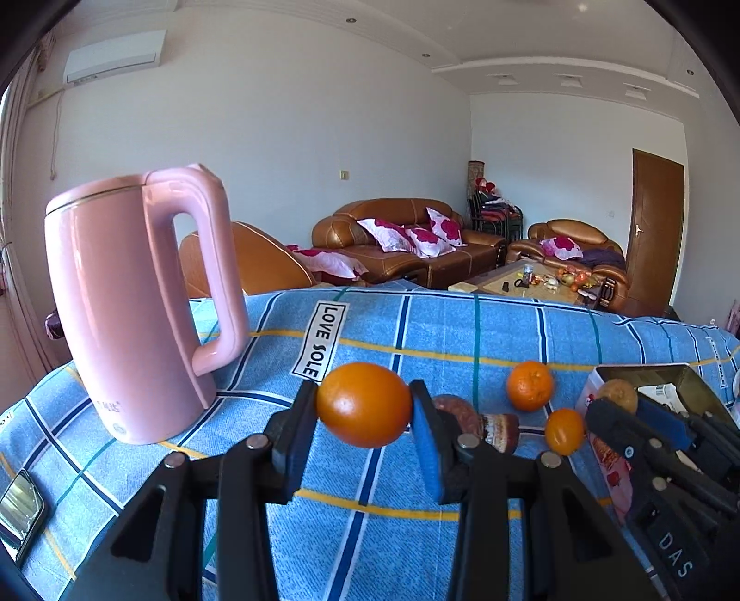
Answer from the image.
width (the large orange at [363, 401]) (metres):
0.037
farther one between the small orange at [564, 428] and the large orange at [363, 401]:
small orange
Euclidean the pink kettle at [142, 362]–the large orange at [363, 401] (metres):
0.182
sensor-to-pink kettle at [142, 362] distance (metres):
0.167
